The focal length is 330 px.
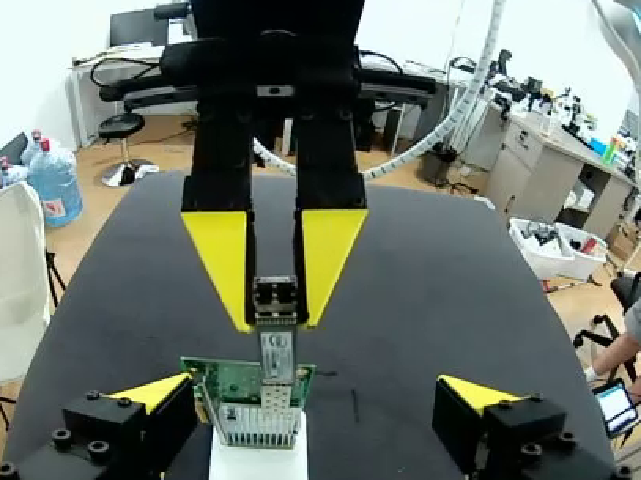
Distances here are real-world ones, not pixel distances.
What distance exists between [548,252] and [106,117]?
357.7 centimetres

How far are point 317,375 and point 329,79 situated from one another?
0.865 feet

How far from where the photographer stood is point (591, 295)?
171.3 centimetres

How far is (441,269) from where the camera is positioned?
1.468 feet

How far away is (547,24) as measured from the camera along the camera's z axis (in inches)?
75.62

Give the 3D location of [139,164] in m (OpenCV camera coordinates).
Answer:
(-1.243, -0.539, 2.008)

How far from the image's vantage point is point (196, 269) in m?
0.384

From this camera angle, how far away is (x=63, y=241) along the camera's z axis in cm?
138.7

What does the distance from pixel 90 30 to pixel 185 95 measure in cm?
302.3

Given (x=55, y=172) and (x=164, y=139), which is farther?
(x=164, y=139)

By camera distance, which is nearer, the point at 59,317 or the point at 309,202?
the point at 309,202

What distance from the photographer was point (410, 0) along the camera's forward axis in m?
2.151

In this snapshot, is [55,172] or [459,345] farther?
[55,172]

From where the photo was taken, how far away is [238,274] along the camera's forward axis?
12.5cm

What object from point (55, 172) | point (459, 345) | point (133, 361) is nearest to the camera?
point (133, 361)

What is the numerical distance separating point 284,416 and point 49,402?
24.9 centimetres

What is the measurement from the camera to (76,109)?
1.993 m

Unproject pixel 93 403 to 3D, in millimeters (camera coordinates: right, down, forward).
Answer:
(-58, 41, 62)

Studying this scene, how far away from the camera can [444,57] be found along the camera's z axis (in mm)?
2408

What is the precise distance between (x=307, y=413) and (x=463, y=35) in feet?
10.180

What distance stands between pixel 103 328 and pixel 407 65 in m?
2.560

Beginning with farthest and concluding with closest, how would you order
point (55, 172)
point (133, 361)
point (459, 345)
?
point (55, 172) → point (459, 345) → point (133, 361)

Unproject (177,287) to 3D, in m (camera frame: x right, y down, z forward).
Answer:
(-0.167, 0.054, 0.358)
